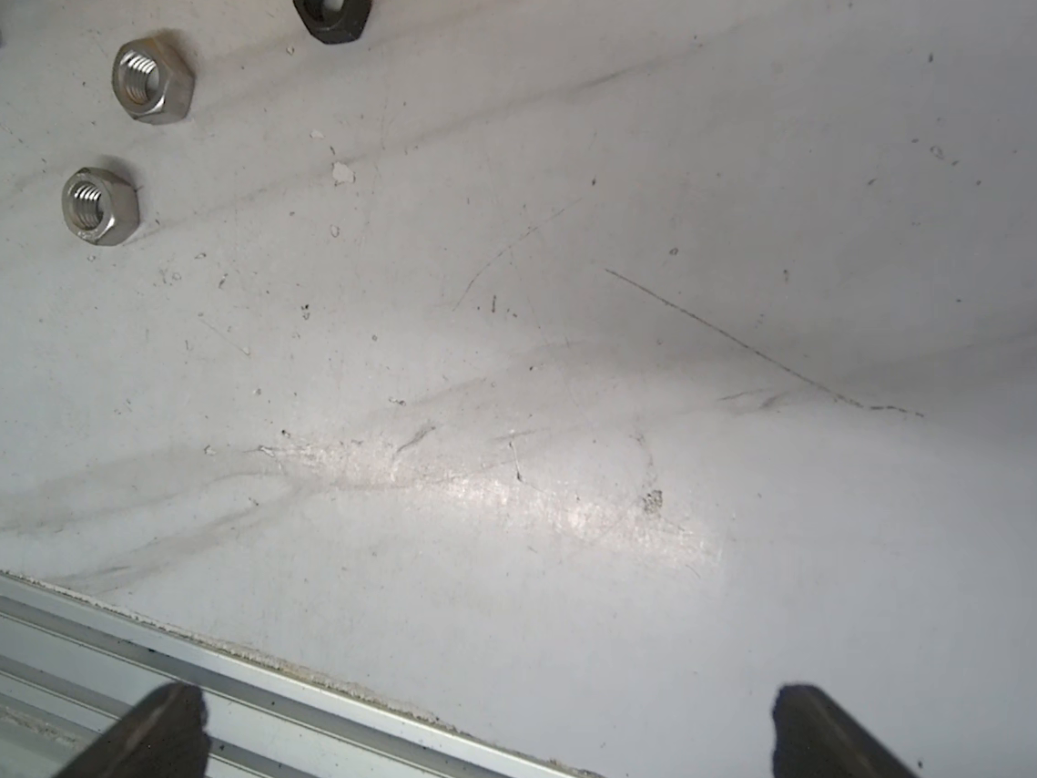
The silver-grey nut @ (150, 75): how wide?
2.8 cm
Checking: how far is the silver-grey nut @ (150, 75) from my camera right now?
22.2 cm
